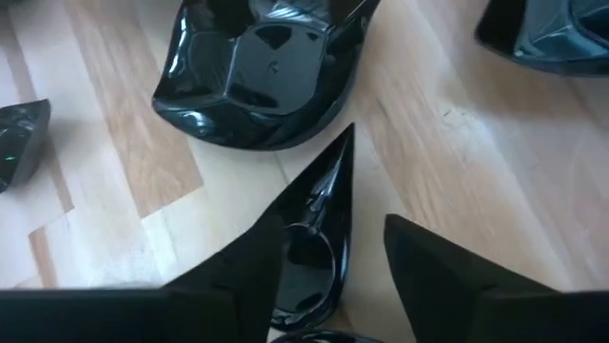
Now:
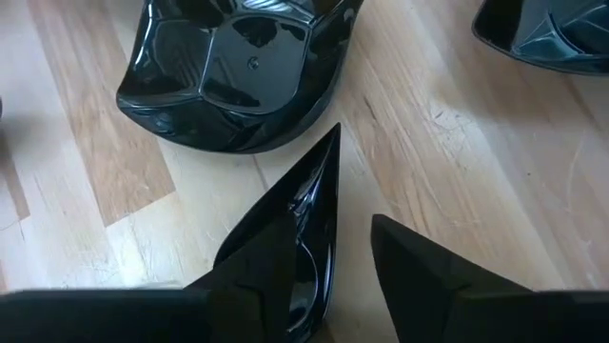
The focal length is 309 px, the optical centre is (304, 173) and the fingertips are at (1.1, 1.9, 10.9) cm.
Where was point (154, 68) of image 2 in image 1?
[188, 75]
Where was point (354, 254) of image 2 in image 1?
[368, 243]
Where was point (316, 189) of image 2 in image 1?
[332, 184]
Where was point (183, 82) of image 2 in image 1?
[213, 86]
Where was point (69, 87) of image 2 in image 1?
[107, 93]
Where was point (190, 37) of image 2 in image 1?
[220, 47]
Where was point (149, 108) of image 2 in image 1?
[182, 110]
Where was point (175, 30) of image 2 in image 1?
[207, 41]
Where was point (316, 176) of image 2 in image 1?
[332, 172]
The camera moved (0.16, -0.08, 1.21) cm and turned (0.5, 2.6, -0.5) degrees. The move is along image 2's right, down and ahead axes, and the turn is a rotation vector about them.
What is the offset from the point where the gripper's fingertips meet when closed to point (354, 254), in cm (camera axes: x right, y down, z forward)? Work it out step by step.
In image 1: (368, 243)
Lens distortion: small
Without the rotation = (368, 243) rotated by (-0.5, -2.6, 0.5) degrees = (353, 246)
Parallax in y = 246 - 254 = -8 px, too small to triangulate
Depth: about 12.7 cm
Right of the camera = (x - centre x) * depth / focal length = (354 - 304) * 12.7 / 309 = 2.1 cm
Down from the camera = (y - centre y) * depth / focal length = (254 - 173) * 12.7 / 309 = 3.3 cm
Offset = (right, down, depth) - fingertips = (2.1, 3.3, 12.7) - (1.1, 1.9, 10.9) = (1.0, 1.4, 1.8) cm
Is that point where the fingertips would close? no
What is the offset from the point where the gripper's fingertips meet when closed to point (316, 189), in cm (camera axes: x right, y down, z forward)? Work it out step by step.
In image 1: (332, 184)
Lens distortion: small
Without the rotation = (332, 184) rotated by (-0.5, -2.6, 0.5) degrees = (318, 187)
Parallax in x = 318 - 316 = 2 px, too small to triangulate
Depth: about 11.3 cm
Right of the camera = (x - centre x) * depth / focal length = (316 - 304) * 11.3 / 309 = 0.4 cm
Down from the camera = (y - centre y) * depth / focal length = (189 - 173) * 11.3 / 309 = 0.6 cm
Offset = (right, down, depth) - fingertips = (0.4, 0.6, 11.3) - (1.1, 1.9, 10.9) = (-0.7, -1.3, 0.4) cm
Is that point where the fingertips would close? maybe
